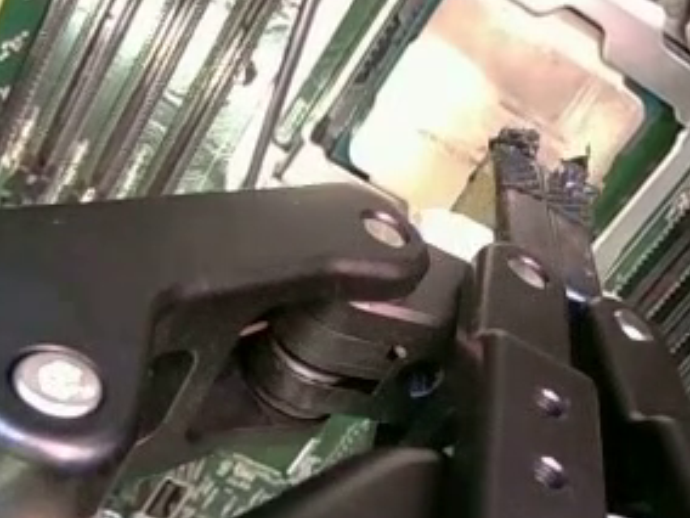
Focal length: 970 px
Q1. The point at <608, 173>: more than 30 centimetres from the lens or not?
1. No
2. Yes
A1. 1

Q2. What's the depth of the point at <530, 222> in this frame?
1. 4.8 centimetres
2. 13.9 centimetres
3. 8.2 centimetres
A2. 2

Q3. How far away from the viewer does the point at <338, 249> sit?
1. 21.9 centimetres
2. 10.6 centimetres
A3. 2

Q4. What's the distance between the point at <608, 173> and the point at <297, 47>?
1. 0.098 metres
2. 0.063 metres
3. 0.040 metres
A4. 2

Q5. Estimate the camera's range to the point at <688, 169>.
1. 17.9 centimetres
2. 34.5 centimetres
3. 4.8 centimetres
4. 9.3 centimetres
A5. 1

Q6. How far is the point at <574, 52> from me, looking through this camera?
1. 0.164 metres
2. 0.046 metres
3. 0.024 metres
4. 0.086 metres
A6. 1

